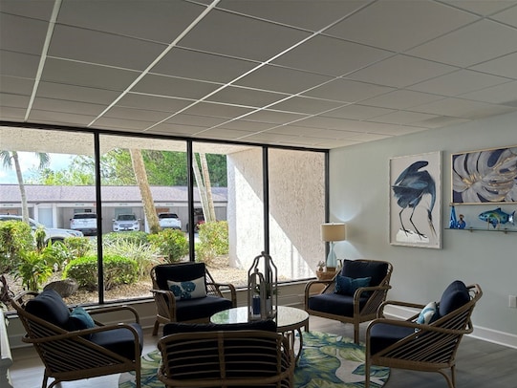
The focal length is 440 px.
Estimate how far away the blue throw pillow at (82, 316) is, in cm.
359.6
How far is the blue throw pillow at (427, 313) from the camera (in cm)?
377.3
